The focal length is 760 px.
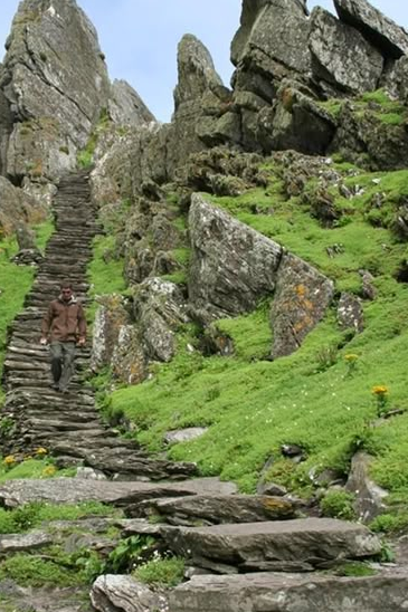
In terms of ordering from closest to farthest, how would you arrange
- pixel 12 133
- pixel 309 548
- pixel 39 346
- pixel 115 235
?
pixel 309 548, pixel 39 346, pixel 115 235, pixel 12 133

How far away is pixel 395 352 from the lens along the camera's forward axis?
62.4 feet

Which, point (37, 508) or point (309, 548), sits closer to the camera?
point (309, 548)

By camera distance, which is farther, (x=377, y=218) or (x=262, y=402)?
(x=377, y=218)

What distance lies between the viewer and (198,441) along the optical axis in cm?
1845

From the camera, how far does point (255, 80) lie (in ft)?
150

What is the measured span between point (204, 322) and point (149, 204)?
1715 centimetres

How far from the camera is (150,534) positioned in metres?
11.1

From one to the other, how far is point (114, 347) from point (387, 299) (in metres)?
11.6

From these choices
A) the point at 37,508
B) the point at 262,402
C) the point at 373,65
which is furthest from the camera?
the point at 373,65

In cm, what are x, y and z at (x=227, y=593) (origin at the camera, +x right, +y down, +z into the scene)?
(26, 316, 827)

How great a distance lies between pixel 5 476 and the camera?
61.9 ft

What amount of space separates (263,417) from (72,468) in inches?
193

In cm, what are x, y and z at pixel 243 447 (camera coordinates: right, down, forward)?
(86, 311, 1661)

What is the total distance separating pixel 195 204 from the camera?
3242 centimetres

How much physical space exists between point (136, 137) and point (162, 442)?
4542cm

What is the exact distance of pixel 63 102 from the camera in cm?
7484

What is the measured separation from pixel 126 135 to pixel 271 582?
6350 centimetres

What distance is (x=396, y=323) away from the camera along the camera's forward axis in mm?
22221

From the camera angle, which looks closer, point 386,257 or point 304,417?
point 304,417

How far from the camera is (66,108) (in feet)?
244

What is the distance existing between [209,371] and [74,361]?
752 cm

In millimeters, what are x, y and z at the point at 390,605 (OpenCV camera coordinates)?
(2059, 3311, 8352)
